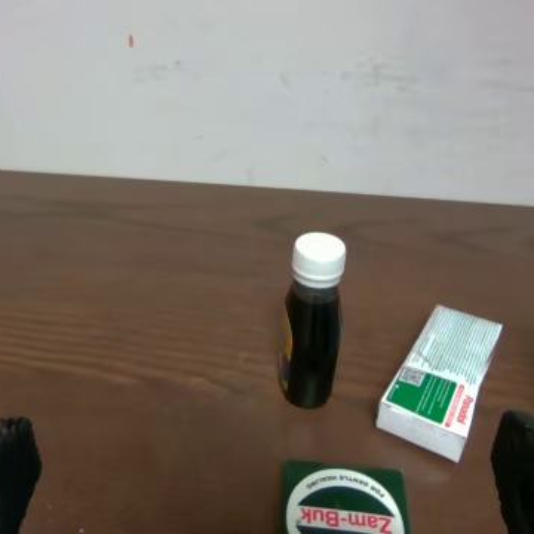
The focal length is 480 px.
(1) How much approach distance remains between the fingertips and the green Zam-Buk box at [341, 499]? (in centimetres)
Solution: 9.1
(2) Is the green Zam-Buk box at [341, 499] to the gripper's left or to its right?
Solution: right
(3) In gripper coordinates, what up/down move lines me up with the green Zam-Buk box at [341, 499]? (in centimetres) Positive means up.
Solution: -13.4
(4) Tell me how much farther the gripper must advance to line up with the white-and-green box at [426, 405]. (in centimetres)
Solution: 14.9
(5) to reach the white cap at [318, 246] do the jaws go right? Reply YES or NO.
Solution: YES
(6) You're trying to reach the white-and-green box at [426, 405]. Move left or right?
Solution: right
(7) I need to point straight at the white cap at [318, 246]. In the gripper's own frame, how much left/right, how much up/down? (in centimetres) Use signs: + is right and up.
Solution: [3.6, -3.6]
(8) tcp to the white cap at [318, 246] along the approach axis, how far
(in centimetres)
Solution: 17.6
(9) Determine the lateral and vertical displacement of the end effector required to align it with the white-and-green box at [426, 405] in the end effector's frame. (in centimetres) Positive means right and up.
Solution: [10.2, -12.6]
